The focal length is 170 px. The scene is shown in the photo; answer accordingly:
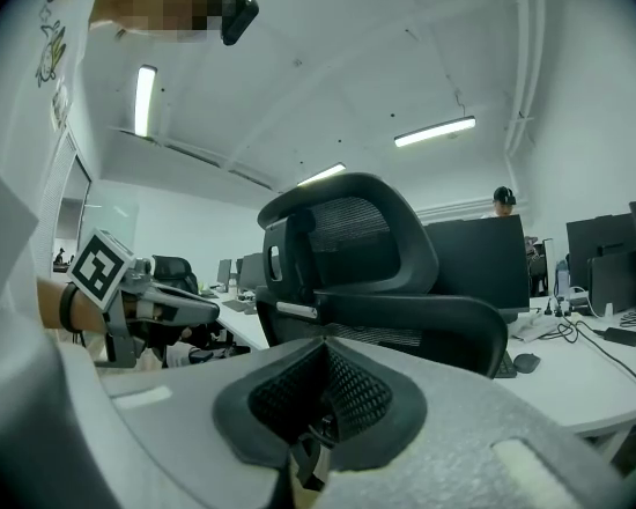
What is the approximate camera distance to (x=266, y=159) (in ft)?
10.372

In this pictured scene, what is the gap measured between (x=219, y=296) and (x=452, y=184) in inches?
161.06

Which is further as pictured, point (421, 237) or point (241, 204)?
point (241, 204)

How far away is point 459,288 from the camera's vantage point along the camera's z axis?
0.495 m

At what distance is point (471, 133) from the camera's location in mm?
1909

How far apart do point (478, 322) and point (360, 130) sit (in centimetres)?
312.1

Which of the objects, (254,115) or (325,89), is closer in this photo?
(325,89)

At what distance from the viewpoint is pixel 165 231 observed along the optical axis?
91.82 inches

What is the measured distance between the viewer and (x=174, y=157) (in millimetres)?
2421

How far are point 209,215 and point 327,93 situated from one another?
109.28 inches

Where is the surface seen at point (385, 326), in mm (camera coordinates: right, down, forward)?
(84, 91, 200)

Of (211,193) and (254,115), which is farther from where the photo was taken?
(211,193)

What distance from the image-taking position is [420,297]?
176mm

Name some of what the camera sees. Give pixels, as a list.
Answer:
- chair (362,265)

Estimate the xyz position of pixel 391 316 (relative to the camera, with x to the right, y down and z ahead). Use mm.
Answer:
(88, 75, 194)

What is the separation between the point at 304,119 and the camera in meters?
2.264

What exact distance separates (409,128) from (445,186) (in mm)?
1296

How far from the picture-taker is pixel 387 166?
3.147 m
